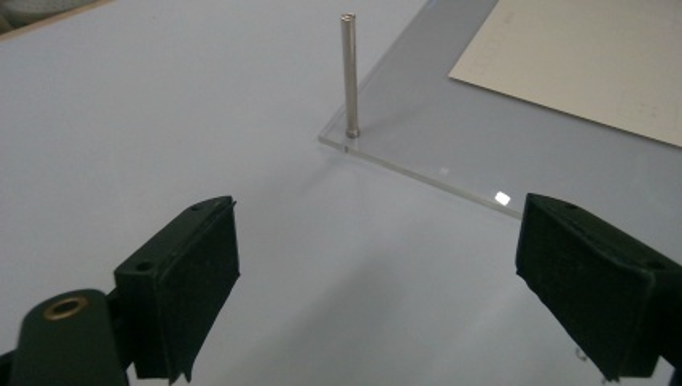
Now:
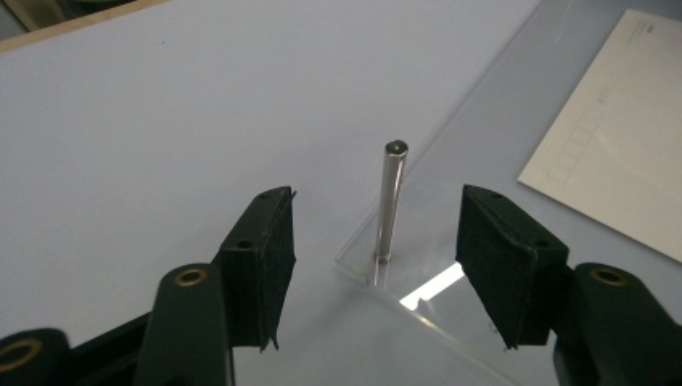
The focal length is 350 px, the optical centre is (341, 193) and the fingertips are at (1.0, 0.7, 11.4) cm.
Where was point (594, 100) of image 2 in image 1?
[501, 21]
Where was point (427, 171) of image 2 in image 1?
[381, 78]
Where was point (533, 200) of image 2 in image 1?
[460, 88]
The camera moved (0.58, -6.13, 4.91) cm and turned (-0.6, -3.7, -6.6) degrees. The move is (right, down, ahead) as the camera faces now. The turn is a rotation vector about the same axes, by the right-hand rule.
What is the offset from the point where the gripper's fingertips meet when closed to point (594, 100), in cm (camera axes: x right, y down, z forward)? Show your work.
In image 1: (501, 21)
Lens distortion: small
Without the rotation = (501, 21) rotated by (0.6, 3.7, 6.6) degrees = (550, 32)
Disparity in y = 32 - 100 = -68 px
Pixels from centre = 32 - 193 = -161 px
Depth = (focal length * move down - pixels from centre * move ahead) / disparity = (350 * (-6.13) - (-161) * 4.91) / (-68) = (-2145.5 - (-790.51)) / (-68) = -1354.99 / (-68) = 19.9 cm
Right of the camera ≈ 14.5 cm
Down from the camera ≈ -5.4 cm
Offset = (right, down, depth) - fingertips = (14.5, -5.4, 19.9) - (1.0, 0.7, 11.4) = (13.5, -6.1, 8.5) cm
Would the fingertips close on that exact spot? no
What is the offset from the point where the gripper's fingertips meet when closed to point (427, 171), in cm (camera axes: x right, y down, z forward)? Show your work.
In image 1: (381, 78)
Lens distortion: small
Without the rotation = (381, 78) rotated by (0.6, 3.7, 6.6) degrees = (418, 79)
Disparity in y = 79 - 171 = -92 px
Pixels from centre = 79 - 193 = -114 px
Depth = (focal length * move down - pixels from centre * move ahead) / disparity = (350 * (-6.13) - (-114) * 4.91) / (-92) = (-2145.5 - (-559.74)) / (-92) = -1585.76 / (-92) = 17.2 cm
Right of the camera = (x - centre x) * depth / focal length = (427 - 341) * 17.2 / 350 = 4.2 cm
Down from the camera = (y - centre y) * depth / focal length = (171 - 193) * 17.2 / 350 = -1.1 cm
Offset = (right, down, depth) - fingertips = (4.2, -1.1, 17.2) - (1.0, 0.7, 11.4) = (3.2, -1.8, 5.8) cm
Would the fingertips close on that exact spot? no
